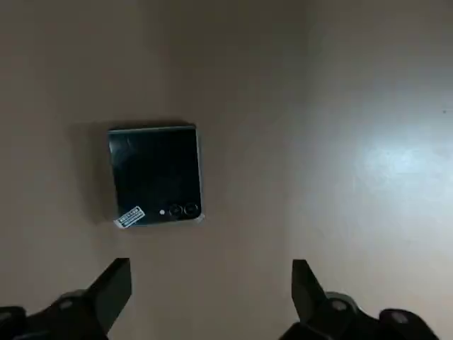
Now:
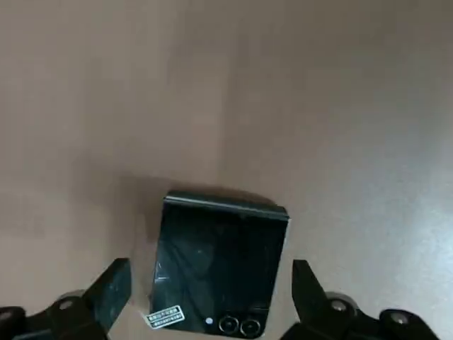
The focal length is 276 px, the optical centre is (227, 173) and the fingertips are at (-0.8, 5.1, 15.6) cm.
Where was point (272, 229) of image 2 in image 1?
[186, 137]
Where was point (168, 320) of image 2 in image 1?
[134, 218]
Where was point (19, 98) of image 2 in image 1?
out of view
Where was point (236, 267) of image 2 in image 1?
[169, 169]
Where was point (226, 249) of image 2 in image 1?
[159, 158]
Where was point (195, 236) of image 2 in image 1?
[136, 152]
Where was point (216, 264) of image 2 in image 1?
[155, 170]
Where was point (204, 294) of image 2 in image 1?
[153, 193]
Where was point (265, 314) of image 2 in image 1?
[198, 197]
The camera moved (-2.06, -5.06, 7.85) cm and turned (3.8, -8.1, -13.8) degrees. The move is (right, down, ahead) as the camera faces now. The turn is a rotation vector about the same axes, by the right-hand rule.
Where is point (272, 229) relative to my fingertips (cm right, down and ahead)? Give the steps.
In image 1: (186, 137)
Lens distortion: small
With the camera's turn undone = (186, 137) rotated by (-3.8, 8.1, 13.8) degrees = (233, 152)
Disparity in y = 152 − 229 = -77 px
Pixels from centre = 152 − 173 = -21 px
Depth = (focal length × move down − pixels from centre × move ahead) / disparity = (276 × (-5.06) − (-21) × 7.85) / (-77) = (-1396.56 − (-164.85)) / (-77) = -1231.71 / (-77) = 16.0 cm
Right of the camera = (x − centre x) × depth / focal length = (272 − 227) × 16.0 / 276 = 2.6 cm
Down from the camera = (y − centre y) × depth / focal length = (229 − 173) × 16.0 / 276 = 3.2 cm
From the fingertips = (right, down, depth) − fingertips = (2.6, 3.2, 16.0) − (-0.8, 5.1, 15.6) = (3.4, -1.9, 0.4) cm
Would closing now pinch that exact spot? maybe
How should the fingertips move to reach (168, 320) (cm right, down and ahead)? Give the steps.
In image 1: (134, 218)
Lens distortion: small
With the camera's turn undone = (134, 218) rotated by (-3.8, 8.1, 13.8) degrees = (165, 216)
Disparity in y = 216 − 320 = -104 px
Pixels from centre = 216 − 173 = 43 px
Depth = (focal length × move down − pixels from centre × move ahead) / disparity = (276 × (-5.06) − 43 × 7.85) / (-104) = (-1396.56 − 337.55) / (-104) = -1734.11 / (-104) = 16.7 cm
Right of the camera = (x − centre x) × depth / focal length = (168 − 227) × 16.7 / 276 = -3.6 cm
Down from the camera = (y − centre y) × depth / focal length = (320 − 173) × 16.7 / 276 = 8.9 cm
From the fingertips = (right, down, depth) − fingertips = (-3.6, 8.9, 16.7) − (-0.8, 5.1, 15.6) = (-2.8, 3.8, 1.1) cm
Would closing now pinch that exact spot? no
